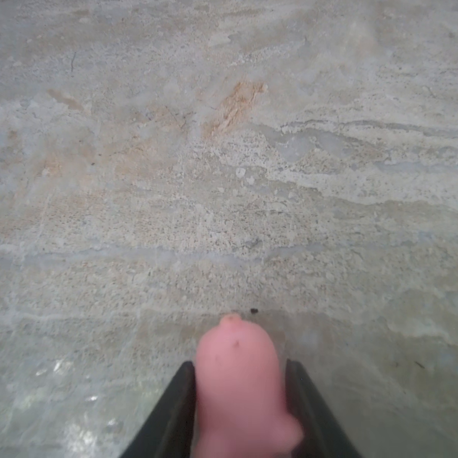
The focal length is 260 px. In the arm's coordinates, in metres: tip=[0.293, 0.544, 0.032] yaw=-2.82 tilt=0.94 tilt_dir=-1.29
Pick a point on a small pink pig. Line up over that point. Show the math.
Small pink pig: pixel (236, 380)
Where the gripper would land: (245, 375)
Gap right in the picture: about -0.003 m
Gap up in the picture: about -0.001 m
Picture right, in the arm's axes = (cos(yaw), sin(yaw)) = (cos(-2.82), sin(-2.82)) = (-0.949, -0.316)
Picture up, in the arm's axes = (-sin(yaw), cos(yaw)) = (0.316, -0.949)
Move = gap right * picture right + gap up * picture up = -0.003 * (-0.949, -0.316) + (-0.001) * (0.316, -0.949) = (0.003, 0.002) m
New position = tip + move = (0.293, 0.544) + (0.003, 0.002) = (0.296, 0.546) m
Length of the move = sqrt(0.003^2 + 0.002^2) = 0.004 m
Already lined up (within 0.02 m)? 0.004 < 0.02, so yes
